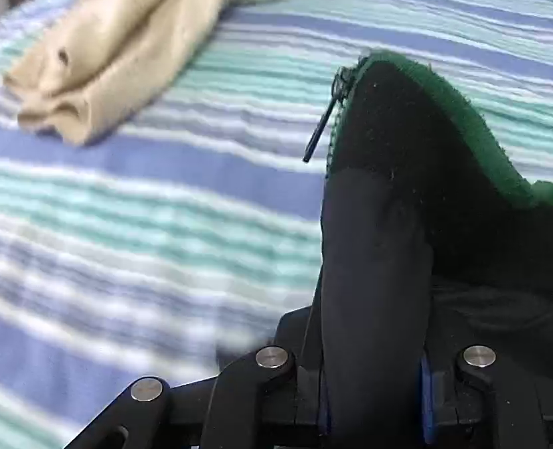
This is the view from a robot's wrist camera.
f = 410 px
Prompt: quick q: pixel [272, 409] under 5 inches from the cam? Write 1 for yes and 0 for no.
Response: 1

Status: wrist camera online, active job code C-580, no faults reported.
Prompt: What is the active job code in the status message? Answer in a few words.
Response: C-580

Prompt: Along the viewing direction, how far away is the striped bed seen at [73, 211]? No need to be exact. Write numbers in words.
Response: Eleven inches

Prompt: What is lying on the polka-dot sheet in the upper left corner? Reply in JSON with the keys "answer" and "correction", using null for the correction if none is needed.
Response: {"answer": "a beige cloth", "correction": "the sheet is striped, not polka-dot"}

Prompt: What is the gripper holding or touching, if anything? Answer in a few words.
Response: A dark fabric item

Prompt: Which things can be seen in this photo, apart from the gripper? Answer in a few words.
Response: Black item with zipper, beige cloth, striped fabric

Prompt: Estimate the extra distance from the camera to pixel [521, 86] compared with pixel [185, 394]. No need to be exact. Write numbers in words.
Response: Fifteen inches

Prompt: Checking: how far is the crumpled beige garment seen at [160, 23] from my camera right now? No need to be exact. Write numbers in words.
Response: Nineteen inches

